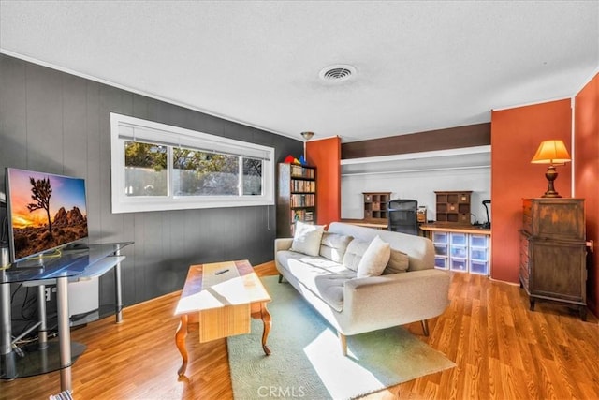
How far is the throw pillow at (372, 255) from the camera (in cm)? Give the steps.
Endpoints: (378, 236), (358, 277)
Actual size ≈ 37.8 cm
Size in pixels = √((378 − 358)² + (277 − 236)²) = 46 px
Focal length ≈ 260 px
Distance = focal length × actual size ÷ size in pixels = 260 × 37.8 ÷ 46 = 213.7 cm
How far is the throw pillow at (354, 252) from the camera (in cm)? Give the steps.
Endpoints: (362, 239), (348, 268)
Actual size ≈ 34.1 cm
Size in pixels = √((362 − 348)² + (268 − 239)²) = 32 px
Distance = focal length × actual size ÷ size in pixels = 260 × 34.1 ÷ 32 = 277.1 cm
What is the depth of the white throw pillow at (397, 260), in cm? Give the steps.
Endpoints: (385, 268), (409, 267)
Actual size ≈ 20.3 cm
Size in pixels = √((409 − 385)² + (268 − 267)²) = 24 px
Distance = focal length × actual size ÷ size in pixels = 260 × 20.3 ÷ 24 = 219.9 cm
